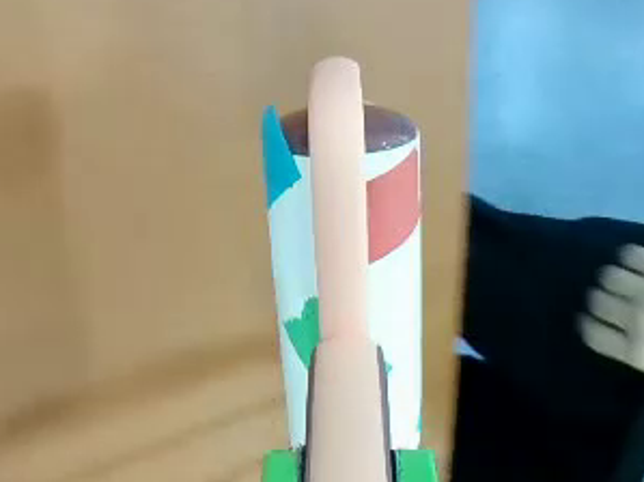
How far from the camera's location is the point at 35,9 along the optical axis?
24.3 centimetres

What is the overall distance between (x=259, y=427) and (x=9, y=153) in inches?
6.84

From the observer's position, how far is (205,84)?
29.2 centimetres

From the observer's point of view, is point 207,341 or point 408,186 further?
point 207,341

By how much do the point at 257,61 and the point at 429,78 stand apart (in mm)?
96

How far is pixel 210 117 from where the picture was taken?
11.69 inches

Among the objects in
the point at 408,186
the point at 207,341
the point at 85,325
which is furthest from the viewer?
the point at 207,341

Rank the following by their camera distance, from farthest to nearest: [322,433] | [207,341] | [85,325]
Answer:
1. [207,341]
2. [85,325]
3. [322,433]

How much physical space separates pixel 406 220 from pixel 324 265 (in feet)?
0.10

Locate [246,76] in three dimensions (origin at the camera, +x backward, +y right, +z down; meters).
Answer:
(-0.302, -0.030, -0.065)

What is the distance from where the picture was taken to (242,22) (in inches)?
11.55

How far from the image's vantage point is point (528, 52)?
1.42 m

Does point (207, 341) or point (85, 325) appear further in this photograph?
point (207, 341)

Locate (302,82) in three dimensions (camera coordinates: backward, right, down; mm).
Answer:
(-318, -8, -65)

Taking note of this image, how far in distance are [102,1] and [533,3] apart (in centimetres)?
128.8

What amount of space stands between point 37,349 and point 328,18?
17.6 cm

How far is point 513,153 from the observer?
1.47 meters

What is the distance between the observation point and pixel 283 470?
13.8cm

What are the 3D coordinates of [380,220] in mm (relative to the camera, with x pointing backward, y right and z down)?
(-174, 13, -5)

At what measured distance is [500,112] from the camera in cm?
142.1

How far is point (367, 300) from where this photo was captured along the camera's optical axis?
0.529ft

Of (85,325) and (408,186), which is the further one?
(85,325)

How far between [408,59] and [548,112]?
4.069 ft
